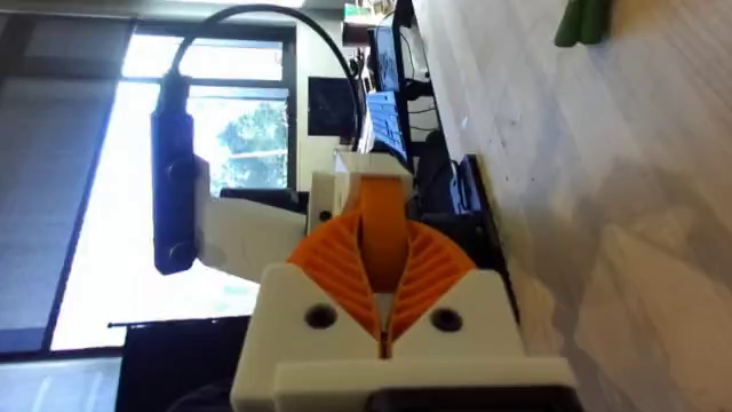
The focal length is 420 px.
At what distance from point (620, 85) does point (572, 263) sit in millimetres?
122

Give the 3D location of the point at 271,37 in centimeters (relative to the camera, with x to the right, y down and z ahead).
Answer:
(-65.1, -106.9, 274.2)

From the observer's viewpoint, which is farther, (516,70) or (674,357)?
(516,70)

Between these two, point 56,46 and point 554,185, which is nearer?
point 554,185

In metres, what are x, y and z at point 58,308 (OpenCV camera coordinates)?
(-1.273, 0.443, 1.704)

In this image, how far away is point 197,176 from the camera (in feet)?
1.073

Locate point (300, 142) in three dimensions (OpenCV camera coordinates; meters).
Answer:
(-0.403, -0.329, 2.387)

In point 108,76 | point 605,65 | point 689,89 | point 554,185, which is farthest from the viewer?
point 108,76

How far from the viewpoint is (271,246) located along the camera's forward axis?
0.313m

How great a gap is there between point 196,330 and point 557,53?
1.091 m

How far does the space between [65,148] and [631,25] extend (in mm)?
2431

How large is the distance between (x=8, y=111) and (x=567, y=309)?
266.9 cm

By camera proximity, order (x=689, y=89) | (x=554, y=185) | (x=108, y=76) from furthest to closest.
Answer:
(x=108, y=76) → (x=554, y=185) → (x=689, y=89)

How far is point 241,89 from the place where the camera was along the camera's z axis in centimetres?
261.5

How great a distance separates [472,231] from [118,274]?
1915 millimetres

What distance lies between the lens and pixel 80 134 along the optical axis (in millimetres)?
2078

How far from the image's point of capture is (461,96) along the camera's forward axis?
478mm

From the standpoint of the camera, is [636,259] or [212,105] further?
[212,105]

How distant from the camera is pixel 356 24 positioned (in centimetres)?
117.9

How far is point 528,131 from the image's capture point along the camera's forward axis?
1.113 ft

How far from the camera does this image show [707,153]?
191 millimetres

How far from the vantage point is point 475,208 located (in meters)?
0.423

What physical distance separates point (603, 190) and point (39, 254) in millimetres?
2171
